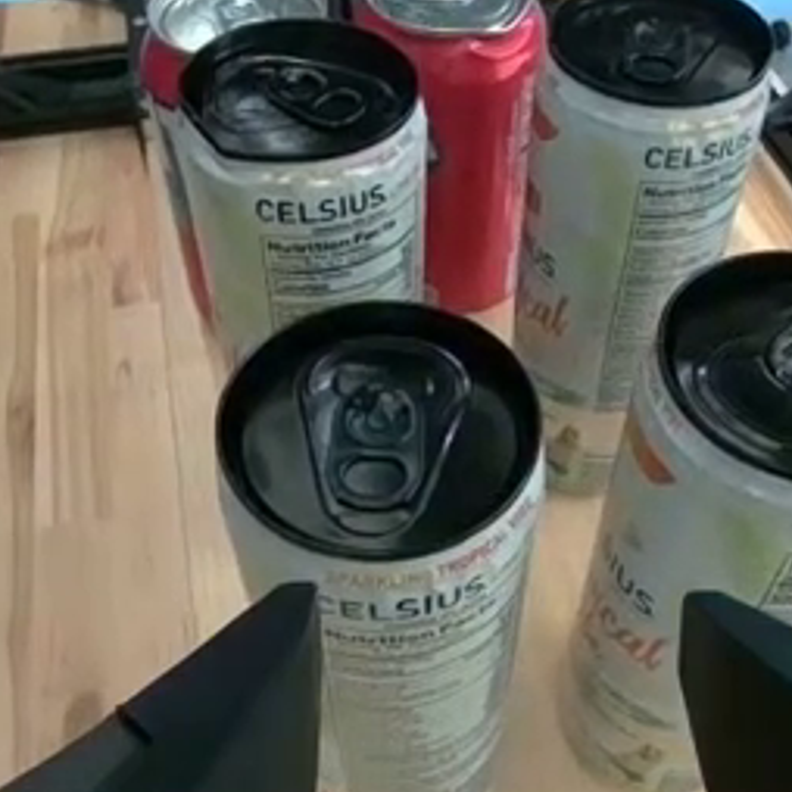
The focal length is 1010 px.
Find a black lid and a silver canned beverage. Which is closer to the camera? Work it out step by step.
Black lid: at (375, 425), depth ≈ 16.9 cm
Silver canned beverage: at (300, 107), depth ≈ 22.3 cm
Compare the depths: 16.9 < 22.3
Closer to the camera: black lid
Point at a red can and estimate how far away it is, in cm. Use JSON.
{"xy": [453, 4], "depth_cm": 31.0}
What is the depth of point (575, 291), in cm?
27.3
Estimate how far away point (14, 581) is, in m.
0.489
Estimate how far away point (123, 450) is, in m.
0.539
